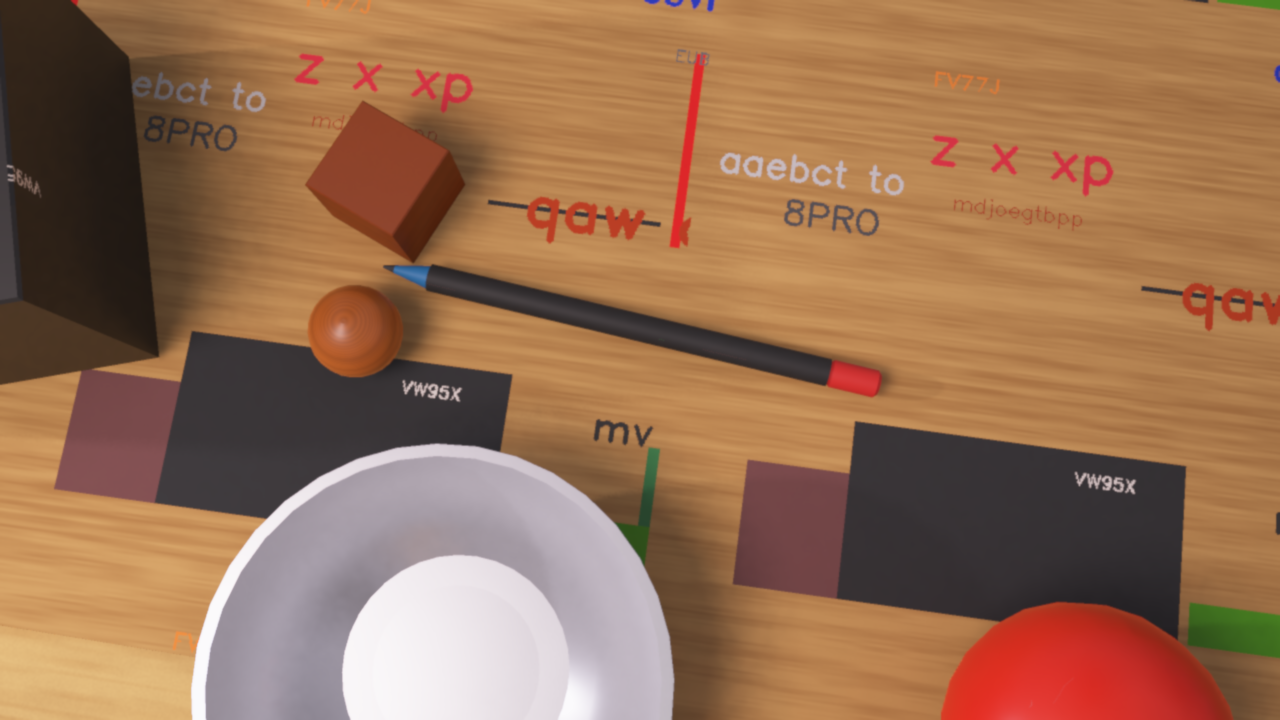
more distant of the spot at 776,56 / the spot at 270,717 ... The spot at 776,56.
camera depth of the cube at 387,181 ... 11.8 in.
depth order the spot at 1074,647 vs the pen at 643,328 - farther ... The pen at 643,328.
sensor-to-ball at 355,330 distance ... 11.6 in.
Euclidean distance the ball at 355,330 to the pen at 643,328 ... 3.1 in.
